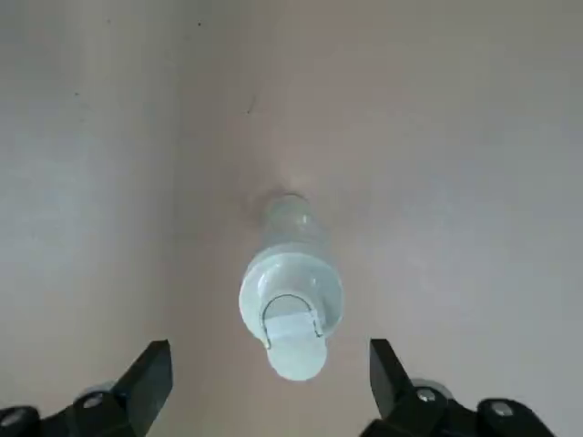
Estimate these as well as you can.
Prompt: The white flip cap located at (291,311) is how far from point (445,311) (cm)?
Response: 34cm

Prompt: Point (383,125) is how far from point (404,381) (cm)?
Response: 33cm

Prompt: Point (503,363) is how far from point (15,214) (cm)?
Response: 63cm

Prompt: Point (285,308) is how far from point (146,61) (cm)?
Response: 33cm

Prompt: Find the depth of the white flip cap located at (291,311). Use cm.
Response: 17cm

Prompt: Find the depth of point (146,61). Use cm.
Response: 38cm

Prompt: Camera-to-point (383,125) range (cm)?
Response: 39cm

